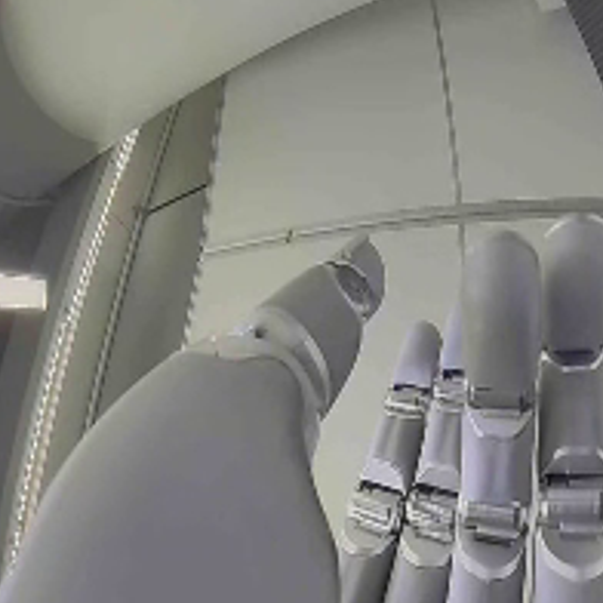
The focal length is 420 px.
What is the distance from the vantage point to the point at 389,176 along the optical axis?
48.84 inches

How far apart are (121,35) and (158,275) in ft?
3.088

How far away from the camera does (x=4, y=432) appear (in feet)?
4.514

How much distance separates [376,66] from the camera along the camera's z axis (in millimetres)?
1428

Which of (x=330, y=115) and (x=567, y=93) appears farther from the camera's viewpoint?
(x=330, y=115)

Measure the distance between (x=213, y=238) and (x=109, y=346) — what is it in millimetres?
850

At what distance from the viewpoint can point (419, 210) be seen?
3.792 ft

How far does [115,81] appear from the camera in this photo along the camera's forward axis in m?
1.404

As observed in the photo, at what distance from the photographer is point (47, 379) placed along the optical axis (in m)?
1.405

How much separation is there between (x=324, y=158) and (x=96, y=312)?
4.110ft

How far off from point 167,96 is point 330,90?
593 mm

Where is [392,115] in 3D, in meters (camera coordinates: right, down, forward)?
(0.290, -0.490, 1.319)

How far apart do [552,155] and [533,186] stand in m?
0.108

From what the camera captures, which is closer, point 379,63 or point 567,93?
point 567,93

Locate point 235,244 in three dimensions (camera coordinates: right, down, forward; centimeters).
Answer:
(-21.9, -15.6, 139.5)

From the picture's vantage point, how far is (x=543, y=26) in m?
1.224

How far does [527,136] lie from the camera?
3.642 ft

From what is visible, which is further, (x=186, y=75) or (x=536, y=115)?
(x=186, y=75)

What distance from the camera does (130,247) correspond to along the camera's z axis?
2.141m

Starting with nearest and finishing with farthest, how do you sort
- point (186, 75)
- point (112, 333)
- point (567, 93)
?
point (567, 93) < point (186, 75) < point (112, 333)

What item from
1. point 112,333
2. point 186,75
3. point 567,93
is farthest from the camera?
point 112,333

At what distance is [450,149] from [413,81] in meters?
0.278

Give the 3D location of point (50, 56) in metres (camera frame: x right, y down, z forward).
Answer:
(-0.866, -0.739, 1.279)
